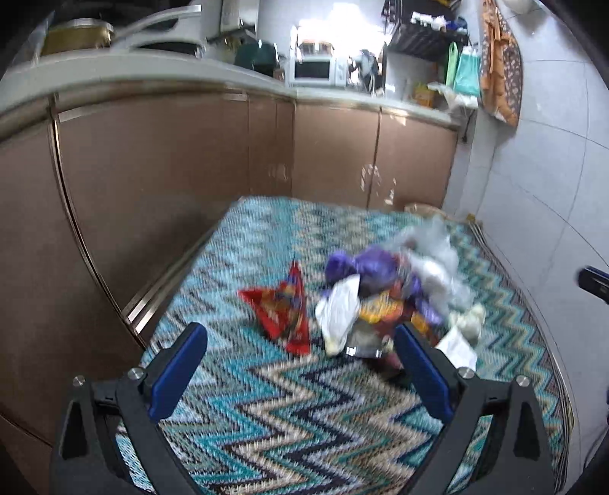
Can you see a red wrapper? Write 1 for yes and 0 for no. 1
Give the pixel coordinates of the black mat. not in view
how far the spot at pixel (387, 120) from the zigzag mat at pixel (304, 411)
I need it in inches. 49.8
